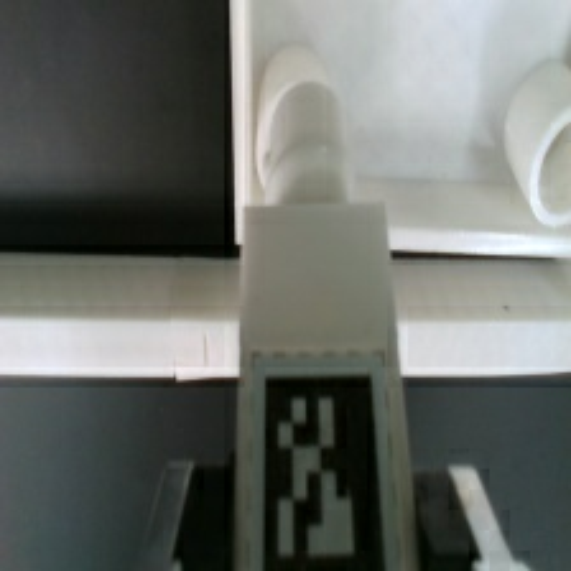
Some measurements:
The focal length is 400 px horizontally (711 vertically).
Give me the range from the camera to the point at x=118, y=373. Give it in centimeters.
19.9
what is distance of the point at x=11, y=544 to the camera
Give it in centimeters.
28.9
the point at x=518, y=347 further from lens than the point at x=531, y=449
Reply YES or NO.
NO
